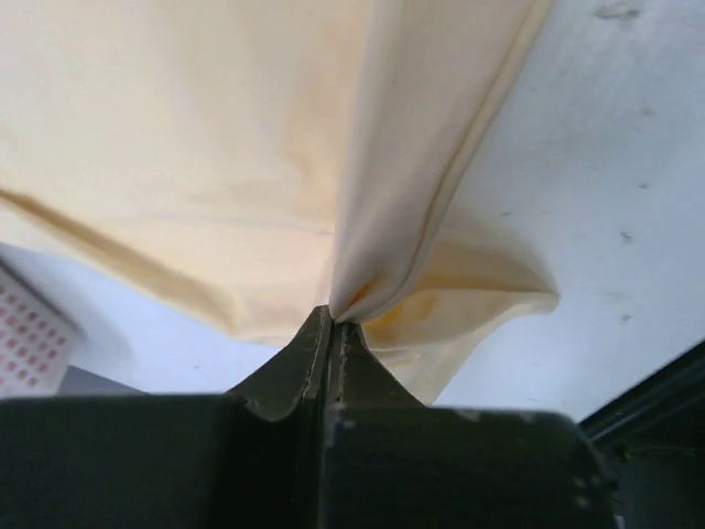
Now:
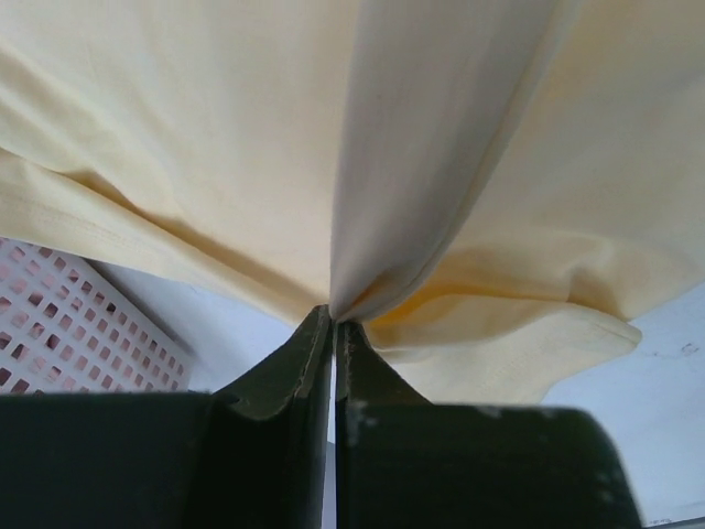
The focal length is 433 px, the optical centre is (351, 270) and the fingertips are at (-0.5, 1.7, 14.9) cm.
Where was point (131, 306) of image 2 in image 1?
[12, 281]
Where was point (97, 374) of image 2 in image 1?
out of view
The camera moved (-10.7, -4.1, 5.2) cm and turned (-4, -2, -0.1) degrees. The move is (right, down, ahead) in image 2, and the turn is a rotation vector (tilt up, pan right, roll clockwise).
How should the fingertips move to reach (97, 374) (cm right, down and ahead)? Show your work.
In image 1: out of view, so can't triangulate
Estimated depth ≈ 25.4 cm
Right of the camera ≈ -15.1 cm
Down from the camera ≈ 6.2 cm
From the fingertips = (right, down, depth) − fingertips = (-15.1, 6.2, 25.4) − (-0.5, 1.7, 14.9) = (-14.6, 4.5, 10.5) cm
Between the fingers? no
